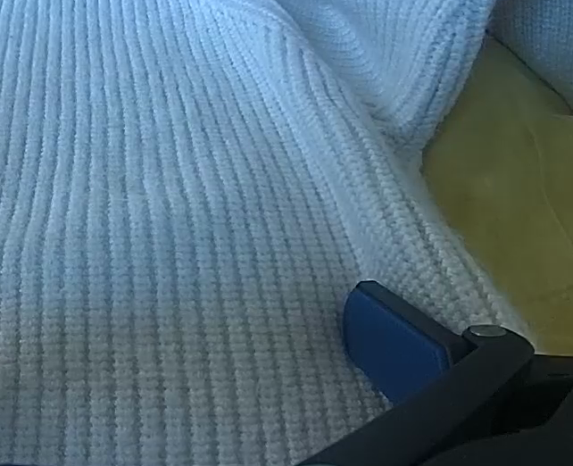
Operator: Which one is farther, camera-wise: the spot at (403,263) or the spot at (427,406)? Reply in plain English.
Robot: Out of the spot at (403,263) and the spot at (427,406), the one further from the camera is the spot at (403,263).
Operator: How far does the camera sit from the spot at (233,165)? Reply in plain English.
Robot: Looking through the camera, the spot at (233,165) is about 17.9 centimeters away.
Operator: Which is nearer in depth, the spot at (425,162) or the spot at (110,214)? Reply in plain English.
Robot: Measured from the camera, the closer of the spot at (425,162) and the spot at (110,214) is the spot at (110,214).
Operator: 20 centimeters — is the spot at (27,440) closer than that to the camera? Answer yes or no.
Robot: Yes
